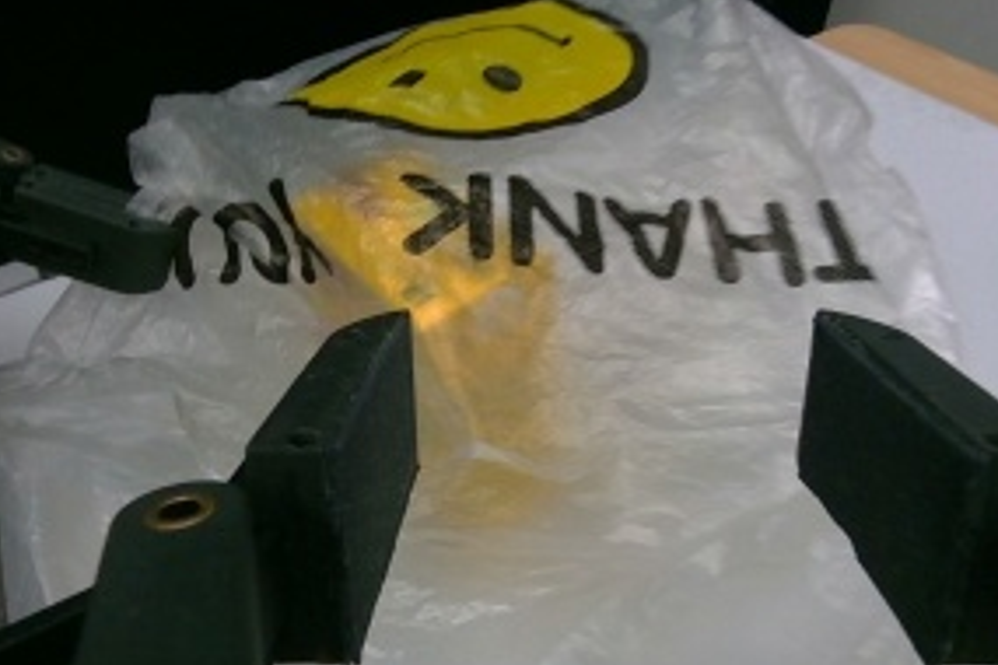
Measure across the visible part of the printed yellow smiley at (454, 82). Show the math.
Real span ≈ 10.7 cm
Endpoints: (315, 111), (637, 44)
Apparent span = sqrt((637 - 315)^2 + (111 - 44)^2) = 329 px
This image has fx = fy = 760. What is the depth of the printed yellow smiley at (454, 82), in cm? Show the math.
Distance = focal length * real span / apparent span = 760 * 10.7 / 329 = 24.7 cm
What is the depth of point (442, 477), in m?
0.218
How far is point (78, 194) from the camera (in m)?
0.207
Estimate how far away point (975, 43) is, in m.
1.380
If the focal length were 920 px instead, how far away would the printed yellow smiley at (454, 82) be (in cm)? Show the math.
Distance = focal length * real span / apparent span = 920 * 10.7 / 329 = 29.9 cm
